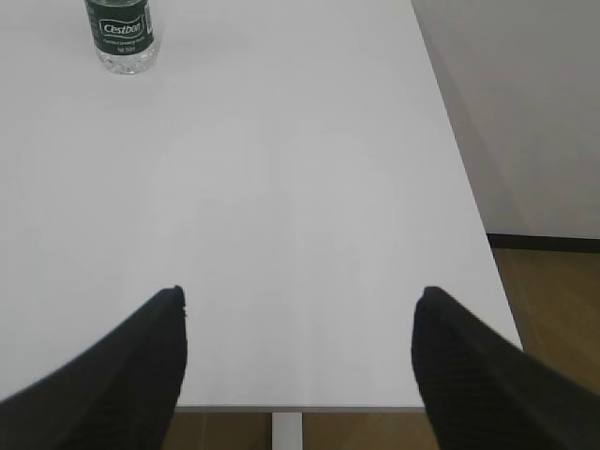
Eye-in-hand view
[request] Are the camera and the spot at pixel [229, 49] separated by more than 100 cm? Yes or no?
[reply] no
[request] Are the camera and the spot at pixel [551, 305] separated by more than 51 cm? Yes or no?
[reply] yes
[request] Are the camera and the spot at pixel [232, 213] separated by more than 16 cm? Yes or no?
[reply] yes
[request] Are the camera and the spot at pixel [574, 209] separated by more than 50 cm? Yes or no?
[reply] yes
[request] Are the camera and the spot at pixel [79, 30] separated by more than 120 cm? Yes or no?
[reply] no
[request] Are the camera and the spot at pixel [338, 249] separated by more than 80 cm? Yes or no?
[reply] no
